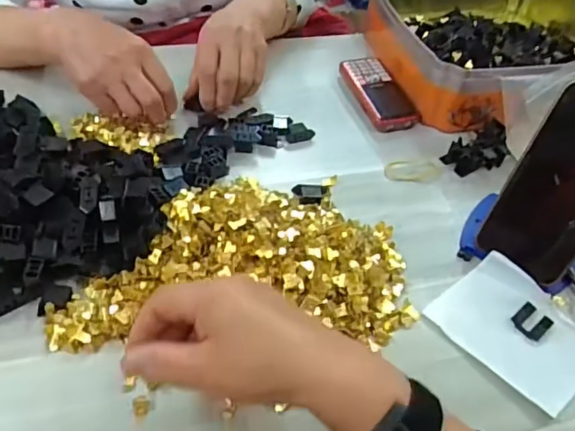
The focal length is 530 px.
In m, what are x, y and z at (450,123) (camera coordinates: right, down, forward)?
(0.178, -0.101, 0.584)

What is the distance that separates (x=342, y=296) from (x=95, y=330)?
0.183 metres

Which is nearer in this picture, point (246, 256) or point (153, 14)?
point (246, 256)

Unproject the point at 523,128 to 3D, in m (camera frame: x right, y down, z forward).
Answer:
(0.234, -0.087, 0.528)

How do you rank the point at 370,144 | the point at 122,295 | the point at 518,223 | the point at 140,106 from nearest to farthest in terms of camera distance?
the point at 122,295
the point at 518,223
the point at 140,106
the point at 370,144

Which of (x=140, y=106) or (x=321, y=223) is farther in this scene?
(x=140, y=106)

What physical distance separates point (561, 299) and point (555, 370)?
7.4cm

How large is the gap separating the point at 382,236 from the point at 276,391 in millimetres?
220

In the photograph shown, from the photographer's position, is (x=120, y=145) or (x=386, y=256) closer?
(x=386, y=256)

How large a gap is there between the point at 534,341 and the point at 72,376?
13.43 inches

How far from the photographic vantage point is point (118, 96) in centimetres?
50.8

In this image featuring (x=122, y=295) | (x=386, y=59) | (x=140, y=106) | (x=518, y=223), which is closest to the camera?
(x=122, y=295)

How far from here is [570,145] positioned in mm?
417

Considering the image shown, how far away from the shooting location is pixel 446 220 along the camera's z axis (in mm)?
503

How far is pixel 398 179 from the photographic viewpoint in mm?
540

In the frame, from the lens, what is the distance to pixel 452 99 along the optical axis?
56.3 centimetres

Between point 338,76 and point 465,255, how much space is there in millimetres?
287

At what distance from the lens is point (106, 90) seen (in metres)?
0.506

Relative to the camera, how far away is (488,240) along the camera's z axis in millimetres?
463

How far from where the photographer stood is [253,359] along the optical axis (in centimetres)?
29.5

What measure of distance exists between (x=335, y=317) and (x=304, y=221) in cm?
9.7

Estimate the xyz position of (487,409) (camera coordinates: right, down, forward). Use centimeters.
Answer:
(14.3, 13.9, 38.0)

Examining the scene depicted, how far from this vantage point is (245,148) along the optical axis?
541 mm
